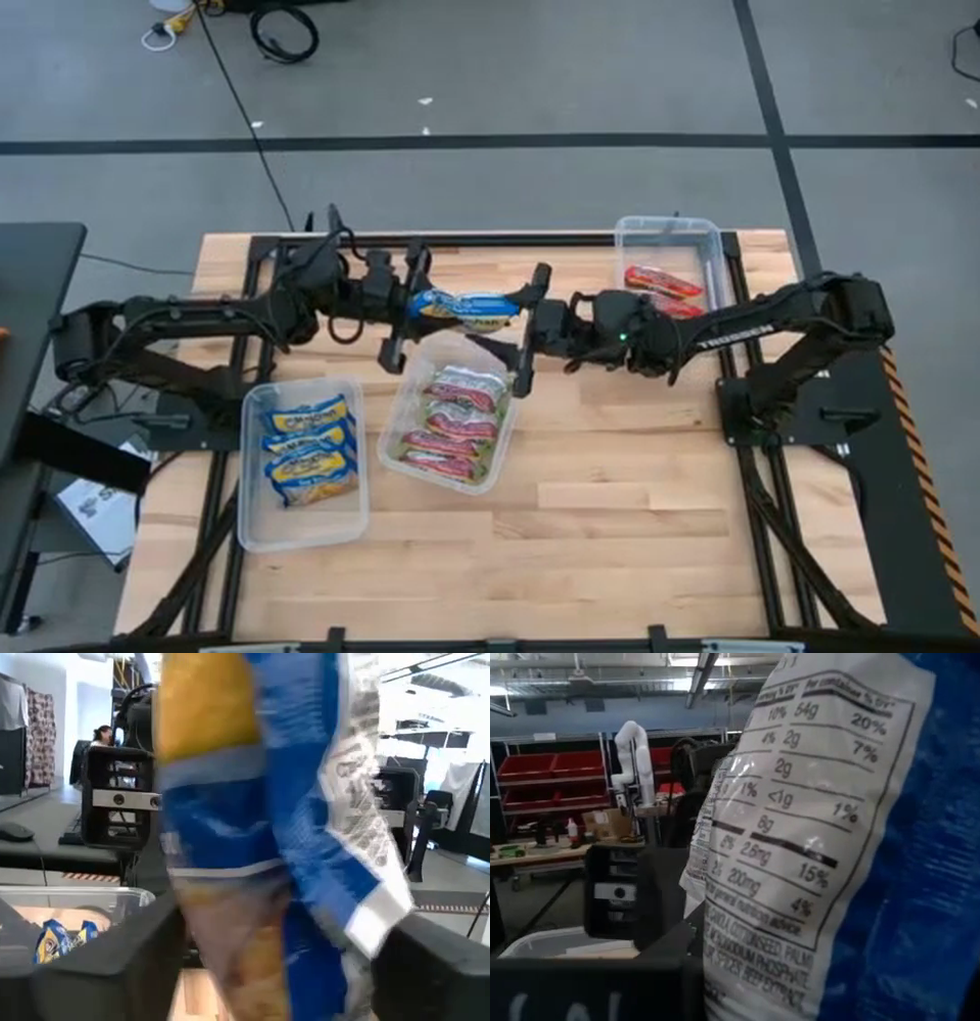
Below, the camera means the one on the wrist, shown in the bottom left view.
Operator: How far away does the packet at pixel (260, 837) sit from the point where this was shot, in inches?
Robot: About 2.7 in.
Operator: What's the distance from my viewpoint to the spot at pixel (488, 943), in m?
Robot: About 2.221 m.
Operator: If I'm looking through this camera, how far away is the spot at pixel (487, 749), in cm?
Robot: About 494.5 cm.
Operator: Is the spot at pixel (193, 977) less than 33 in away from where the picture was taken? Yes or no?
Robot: Yes.
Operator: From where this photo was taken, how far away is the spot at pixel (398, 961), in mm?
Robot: About 75 mm.
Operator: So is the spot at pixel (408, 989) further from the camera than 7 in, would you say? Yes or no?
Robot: No.
